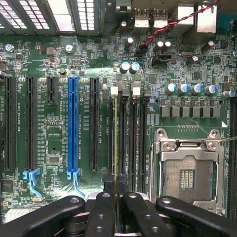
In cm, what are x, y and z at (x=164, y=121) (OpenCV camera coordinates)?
(4.7, 0.3, 20.2)

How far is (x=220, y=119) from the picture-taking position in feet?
0.68

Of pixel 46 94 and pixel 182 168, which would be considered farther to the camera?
pixel 182 168

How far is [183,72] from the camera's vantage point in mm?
204

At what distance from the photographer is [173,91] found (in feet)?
0.64

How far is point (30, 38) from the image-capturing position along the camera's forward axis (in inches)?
7.31

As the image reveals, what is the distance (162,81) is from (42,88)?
0.12 metres

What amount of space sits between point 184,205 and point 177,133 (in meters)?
0.11

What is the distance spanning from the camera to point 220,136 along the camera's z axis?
207 millimetres

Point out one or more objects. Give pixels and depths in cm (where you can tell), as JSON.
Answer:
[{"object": "ram", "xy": [116, 139]}, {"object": "open CPU socket", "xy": [187, 173], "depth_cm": 20.3}, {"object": "green motherboard", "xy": [56, 148], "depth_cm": 19.0}, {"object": "white latch", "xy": [115, 91], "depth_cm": 17.7}]

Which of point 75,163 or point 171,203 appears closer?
point 171,203

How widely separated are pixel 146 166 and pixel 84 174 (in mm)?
64

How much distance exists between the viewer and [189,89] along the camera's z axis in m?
0.20

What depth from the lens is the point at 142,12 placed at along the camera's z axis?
0.593 ft

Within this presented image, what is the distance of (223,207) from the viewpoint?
209mm

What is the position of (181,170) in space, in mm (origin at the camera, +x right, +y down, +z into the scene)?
(64, 52, 201)

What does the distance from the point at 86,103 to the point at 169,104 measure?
84 millimetres

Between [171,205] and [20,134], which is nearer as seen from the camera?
[171,205]
